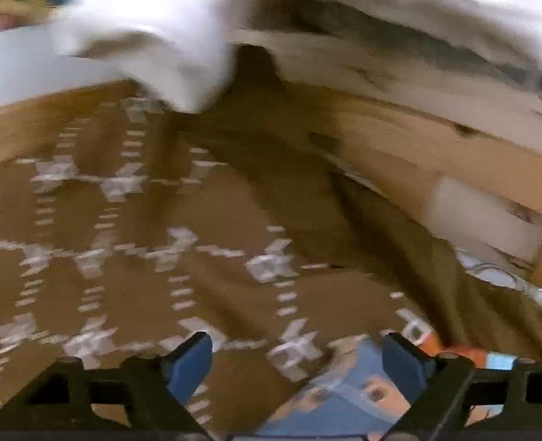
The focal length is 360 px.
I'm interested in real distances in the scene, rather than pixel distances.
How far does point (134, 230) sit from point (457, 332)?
231 millimetres

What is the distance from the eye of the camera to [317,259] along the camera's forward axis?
0.794 ft

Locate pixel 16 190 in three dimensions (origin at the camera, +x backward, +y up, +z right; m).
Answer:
(-0.246, 0.030, -0.215)

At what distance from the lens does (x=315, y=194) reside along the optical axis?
312 mm

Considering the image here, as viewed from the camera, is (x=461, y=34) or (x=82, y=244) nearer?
(x=461, y=34)

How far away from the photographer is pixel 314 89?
1.316 ft

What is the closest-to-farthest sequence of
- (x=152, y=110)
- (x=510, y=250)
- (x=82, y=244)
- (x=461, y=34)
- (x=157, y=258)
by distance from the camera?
(x=461, y=34) < (x=157, y=258) < (x=82, y=244) < (x=152, y=110) < (x=510, y=250)

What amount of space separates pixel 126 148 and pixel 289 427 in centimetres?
24.5

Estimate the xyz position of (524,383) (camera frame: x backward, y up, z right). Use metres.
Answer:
(-0.064, -0.039, 0.061)

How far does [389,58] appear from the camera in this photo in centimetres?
35.2

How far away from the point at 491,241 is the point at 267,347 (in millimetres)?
292

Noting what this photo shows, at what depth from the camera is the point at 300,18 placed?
39.5 centimetres

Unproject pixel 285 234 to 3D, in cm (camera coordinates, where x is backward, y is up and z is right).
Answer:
(-24.6, -1.0, 1.0)

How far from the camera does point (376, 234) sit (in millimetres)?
286

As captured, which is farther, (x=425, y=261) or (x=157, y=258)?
(x=425, y=261)

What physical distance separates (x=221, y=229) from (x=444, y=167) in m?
0.24

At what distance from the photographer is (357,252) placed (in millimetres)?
292

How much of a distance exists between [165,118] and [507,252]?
0.37 metres

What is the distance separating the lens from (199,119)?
305mm

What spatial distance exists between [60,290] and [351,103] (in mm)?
333

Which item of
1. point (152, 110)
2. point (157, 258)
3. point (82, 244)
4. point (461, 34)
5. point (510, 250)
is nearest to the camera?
point (461, 34)

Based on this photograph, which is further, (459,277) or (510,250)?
(510,250)

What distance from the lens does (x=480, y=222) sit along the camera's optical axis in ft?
1.14
